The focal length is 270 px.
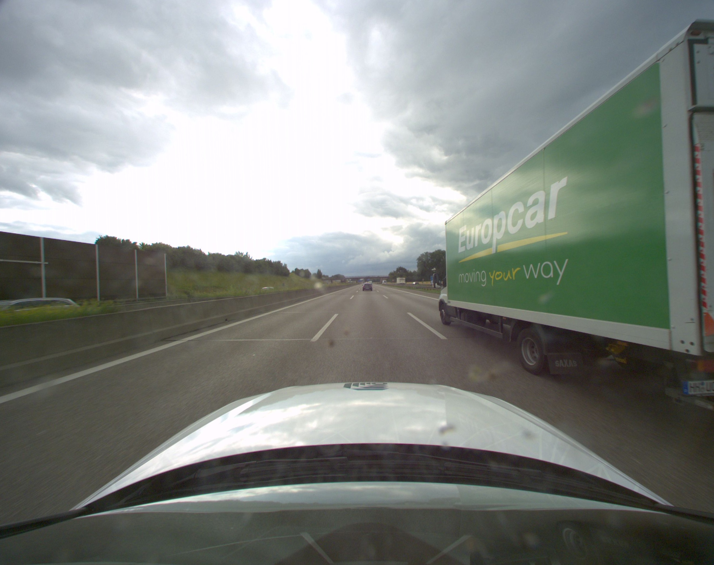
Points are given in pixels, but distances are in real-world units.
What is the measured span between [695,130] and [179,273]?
69.4 meters

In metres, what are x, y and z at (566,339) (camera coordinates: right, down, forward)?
(2.91, 0.82, 3.80)

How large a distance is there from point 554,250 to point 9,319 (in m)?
9.01

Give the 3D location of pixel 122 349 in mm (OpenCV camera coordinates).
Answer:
(-5562, 1574, 6202)

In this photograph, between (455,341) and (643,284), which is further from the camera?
(455,341)

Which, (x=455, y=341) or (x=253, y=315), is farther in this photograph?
(x=253, y=315)

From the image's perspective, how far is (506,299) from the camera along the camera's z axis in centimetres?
472

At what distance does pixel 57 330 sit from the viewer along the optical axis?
5049 millimetres

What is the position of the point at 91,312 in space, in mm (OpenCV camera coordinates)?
(-6040, 685, 5969)

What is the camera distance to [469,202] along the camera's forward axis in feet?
20.1

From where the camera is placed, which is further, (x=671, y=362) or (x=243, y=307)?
(x=243, y=307)

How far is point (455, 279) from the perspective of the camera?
820 centimetres

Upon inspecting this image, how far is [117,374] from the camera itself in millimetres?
4637

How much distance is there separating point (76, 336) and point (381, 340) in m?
6.44

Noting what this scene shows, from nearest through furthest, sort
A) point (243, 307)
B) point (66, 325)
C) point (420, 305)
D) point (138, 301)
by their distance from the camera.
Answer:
1. point (66, 325)
2. point (243, 307)
3. point (420, 305)
4. point (138, 301)

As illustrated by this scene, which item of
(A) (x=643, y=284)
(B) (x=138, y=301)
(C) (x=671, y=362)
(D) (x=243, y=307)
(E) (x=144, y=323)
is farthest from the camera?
(B) (x=138, y=301)

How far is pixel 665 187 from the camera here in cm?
222

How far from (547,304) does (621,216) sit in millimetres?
1429

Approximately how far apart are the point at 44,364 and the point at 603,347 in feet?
27.9

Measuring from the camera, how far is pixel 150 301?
36284 mm

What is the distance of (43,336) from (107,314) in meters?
1.30

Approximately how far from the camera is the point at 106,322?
601 centimetres

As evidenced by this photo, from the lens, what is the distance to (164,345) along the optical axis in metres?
6.85
